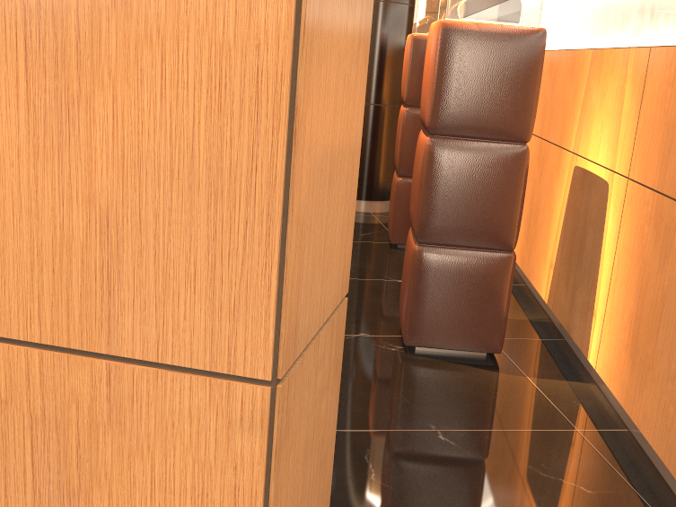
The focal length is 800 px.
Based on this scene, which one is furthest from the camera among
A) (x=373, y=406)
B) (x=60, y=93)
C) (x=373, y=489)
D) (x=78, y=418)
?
(x=373, y=406)

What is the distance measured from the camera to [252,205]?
89 cm

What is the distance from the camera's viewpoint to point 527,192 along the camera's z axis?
502 cm

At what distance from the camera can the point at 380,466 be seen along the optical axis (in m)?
2.65

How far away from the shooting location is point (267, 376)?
0.94 m

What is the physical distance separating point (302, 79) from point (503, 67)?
2663 mm

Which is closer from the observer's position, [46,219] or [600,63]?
[46,219]

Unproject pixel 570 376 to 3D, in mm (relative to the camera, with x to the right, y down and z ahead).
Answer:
(1051, 556, 3575)

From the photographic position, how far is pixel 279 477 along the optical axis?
1.00 metres

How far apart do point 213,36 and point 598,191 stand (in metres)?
3.00

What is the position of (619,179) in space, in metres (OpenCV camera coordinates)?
(1.17, -0.31, 3.28)

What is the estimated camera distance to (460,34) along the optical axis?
3.33 m

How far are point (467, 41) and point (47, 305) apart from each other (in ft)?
8.85

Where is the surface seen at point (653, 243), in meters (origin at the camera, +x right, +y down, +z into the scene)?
(1.14, -0.04, 2.86)

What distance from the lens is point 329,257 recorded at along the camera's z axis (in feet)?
3.69

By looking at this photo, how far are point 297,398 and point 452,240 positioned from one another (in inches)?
102

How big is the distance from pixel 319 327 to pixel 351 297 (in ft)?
11.0

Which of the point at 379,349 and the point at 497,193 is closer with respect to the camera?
the point at 497,193

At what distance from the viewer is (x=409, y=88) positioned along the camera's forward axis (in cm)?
543

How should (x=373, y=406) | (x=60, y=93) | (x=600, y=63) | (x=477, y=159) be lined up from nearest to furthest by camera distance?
(x=60, y=93), (x=373, y=406), (x=477, y=159), (x=600, y=63)

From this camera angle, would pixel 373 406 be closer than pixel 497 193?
Yes

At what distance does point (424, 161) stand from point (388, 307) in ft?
3.70

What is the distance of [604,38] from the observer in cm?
369
